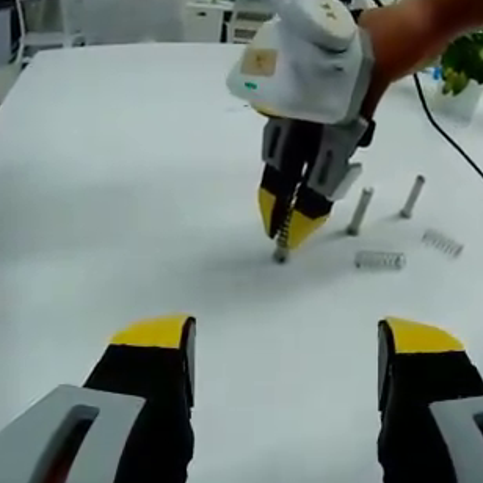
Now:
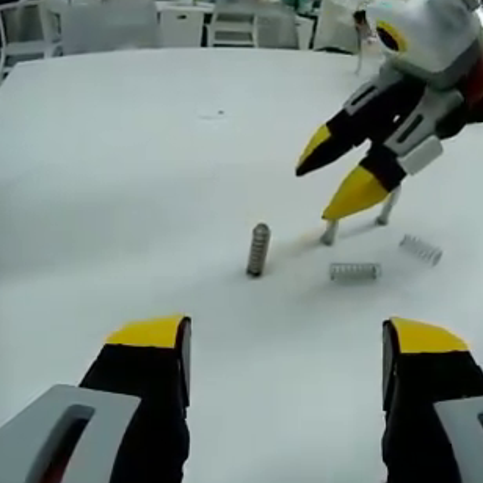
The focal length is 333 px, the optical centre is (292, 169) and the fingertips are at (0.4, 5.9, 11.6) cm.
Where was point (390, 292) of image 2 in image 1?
[412, 282]
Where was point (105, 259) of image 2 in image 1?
[122, 246]
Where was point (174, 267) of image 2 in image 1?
[193, 254]
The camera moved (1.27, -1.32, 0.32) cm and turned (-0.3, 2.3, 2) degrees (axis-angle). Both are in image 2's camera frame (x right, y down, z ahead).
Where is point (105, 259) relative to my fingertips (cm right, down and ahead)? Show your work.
Match in image 1: (122, 246)
Lens distortion: too large to triangulate
Depth: about 27.4 cm
Right of the camera: about -17.8 cm
Down from the camera: about 8.6 cm
Offset = (right, down, depth) - fingertips = (-17.8, 8.6, 27.4) - (0.4, 5.9, 11.6) = (-18.2, 2.7, 15.8) cm
Between the fingers? no
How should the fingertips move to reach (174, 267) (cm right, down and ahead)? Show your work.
Match in image 1: (193, 254)
Lens distortion: too large to triangulate
Depth: about 28.8 cm
Right of the camera: about -11.0 cm
Down from the camera: about 9.1 cm
Offset = (right, down, depth) - fingertips = (-11.0, 9.1, 28.8) - (0.4, 5.9, 11.6) = (-11.4, 3.2, 17.2) cm
Between the fingers? no
